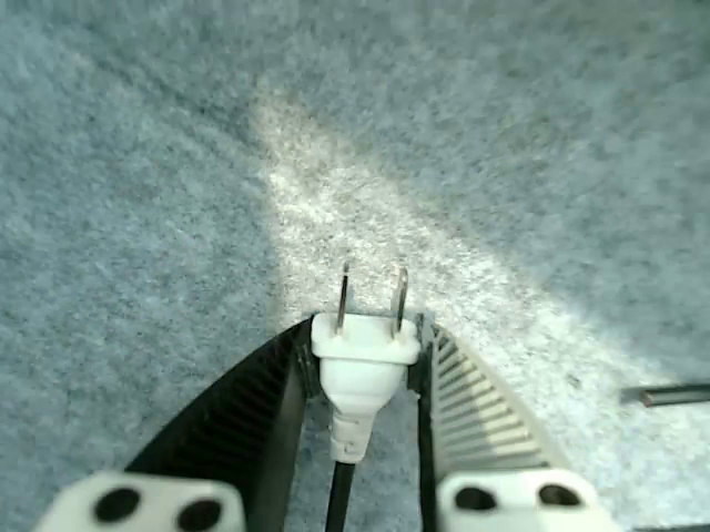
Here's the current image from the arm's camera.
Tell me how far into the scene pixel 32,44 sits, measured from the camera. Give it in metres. 0.113m
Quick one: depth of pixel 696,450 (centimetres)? 15.8cm
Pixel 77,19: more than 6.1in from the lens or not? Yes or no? no
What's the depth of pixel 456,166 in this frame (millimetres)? 124mm
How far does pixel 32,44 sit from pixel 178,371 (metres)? 0.091m
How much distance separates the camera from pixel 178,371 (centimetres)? 14.7cm
